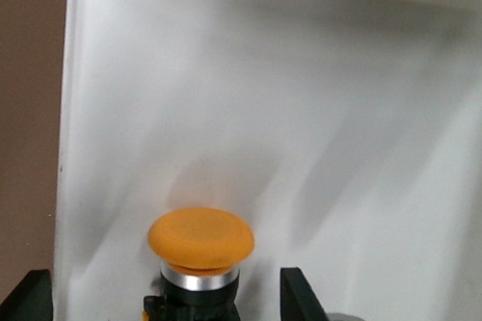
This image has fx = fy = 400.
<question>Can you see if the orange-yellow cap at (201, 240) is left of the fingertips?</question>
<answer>no</answer>
